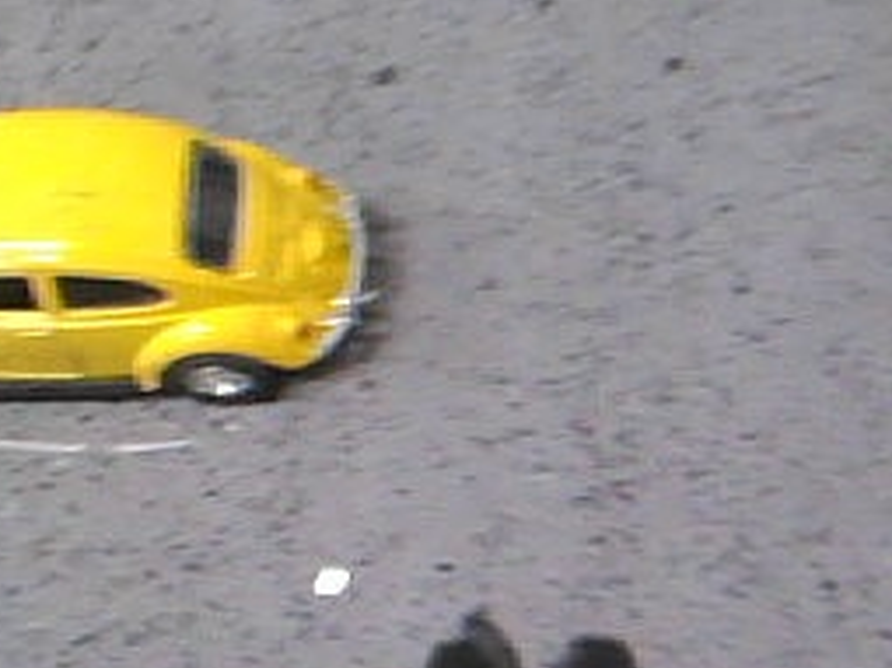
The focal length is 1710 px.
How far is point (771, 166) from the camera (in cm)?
33.7
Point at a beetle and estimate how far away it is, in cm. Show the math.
Pixel: (57, 264)
Edges: (55, 109), (60, 385)
Size in the image = sqrt((60 - 55)^2 + (385 - 109)^2) = 276 px
Real size ≈ 5.0 cm
Depth = focal length * real size / size in the image = 1710 * 5.0 / 276 = 31.0 cm
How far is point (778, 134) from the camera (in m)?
0.340
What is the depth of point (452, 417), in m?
0.311
